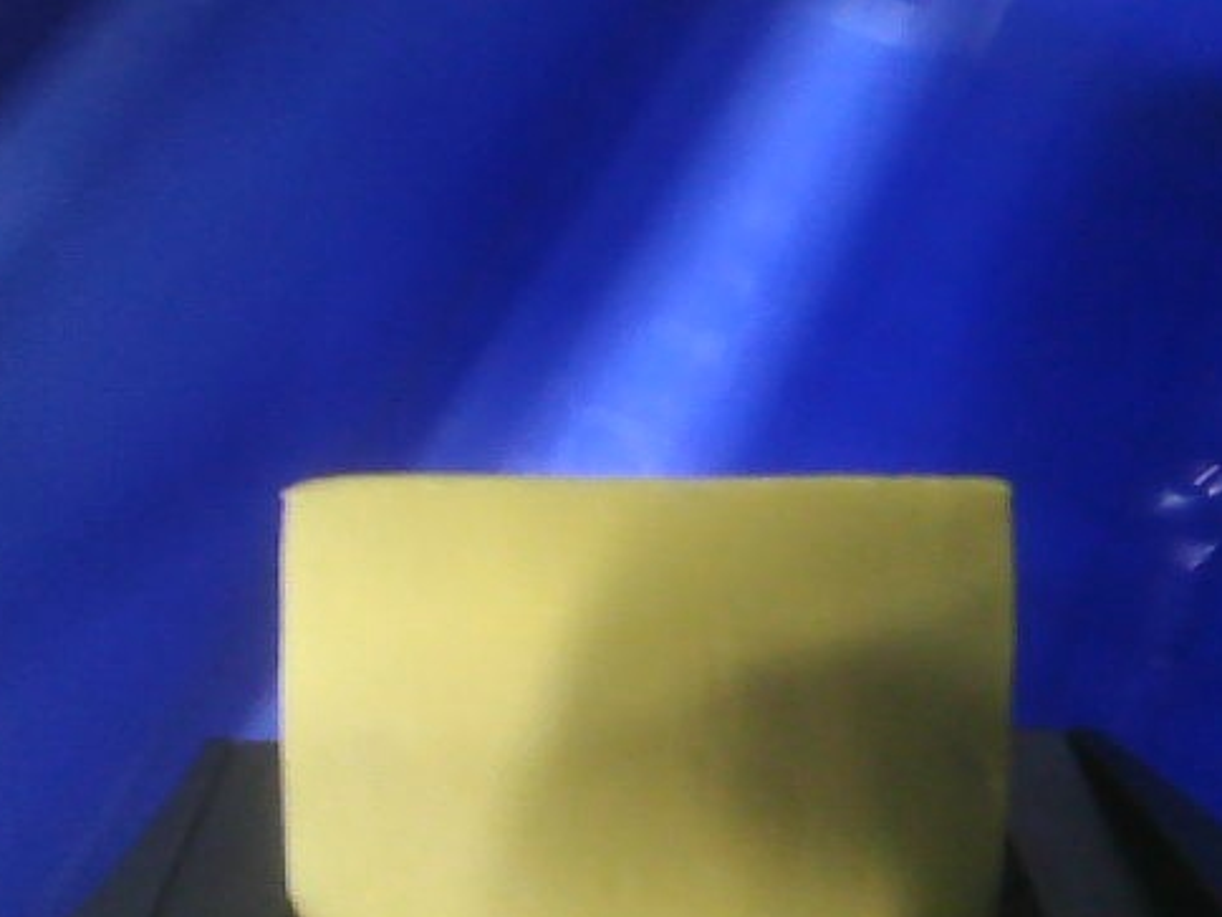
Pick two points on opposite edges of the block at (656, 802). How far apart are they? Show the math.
Physical size ~ 5.2 cm
Edge pixels: (284, 802), (1006, 802)
Size in the image = 1006 - 284 = 722 px
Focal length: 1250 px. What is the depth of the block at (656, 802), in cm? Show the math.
Depth = focal length * physical size / size in the image = 1250 * 5.2 / 722 = 9.0 cm
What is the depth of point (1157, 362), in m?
0.375
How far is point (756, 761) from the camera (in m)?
0.090
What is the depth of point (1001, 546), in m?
0.096
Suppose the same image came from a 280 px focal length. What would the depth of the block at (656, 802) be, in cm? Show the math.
Depth = focal length * physical size / size in the image = 280 * 5.2 / 722 = 2.0 cm
